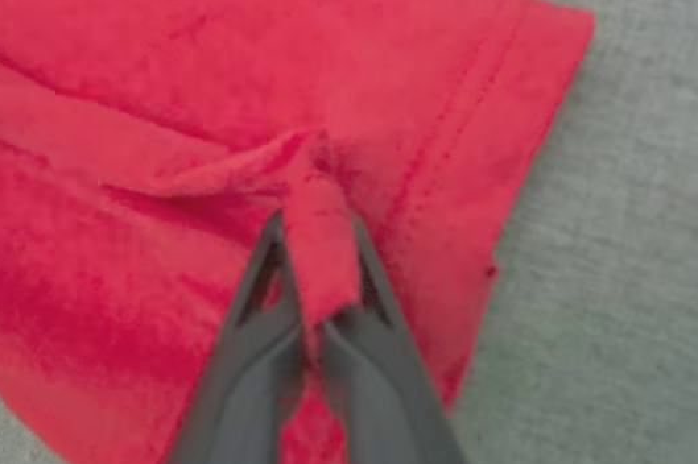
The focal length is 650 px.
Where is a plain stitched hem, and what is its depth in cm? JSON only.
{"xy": [513, 120], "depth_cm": 12.4}
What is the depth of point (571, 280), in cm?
12.5
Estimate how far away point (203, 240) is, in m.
0.13
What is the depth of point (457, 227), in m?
0.12
